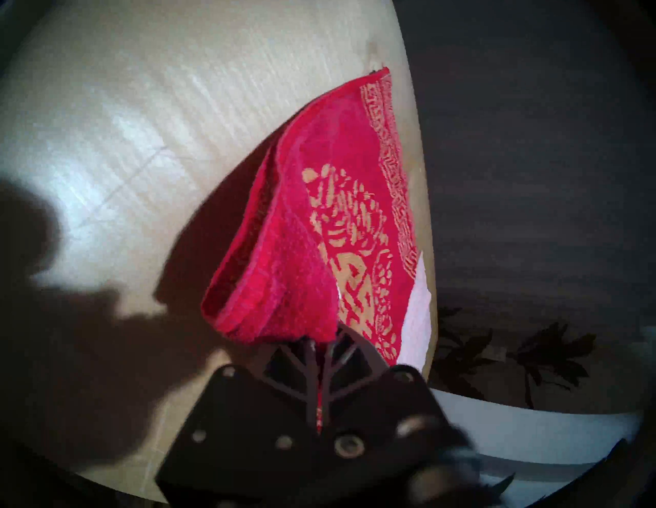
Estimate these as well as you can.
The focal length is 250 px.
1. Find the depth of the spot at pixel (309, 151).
16.5 cm.
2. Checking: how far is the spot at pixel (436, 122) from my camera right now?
91.2 cm.
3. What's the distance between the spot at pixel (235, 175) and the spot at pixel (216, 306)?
7.3 cm.
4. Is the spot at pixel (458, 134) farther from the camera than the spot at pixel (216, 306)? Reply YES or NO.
YES.
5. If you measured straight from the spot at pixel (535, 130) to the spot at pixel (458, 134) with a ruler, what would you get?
28.0 cm.
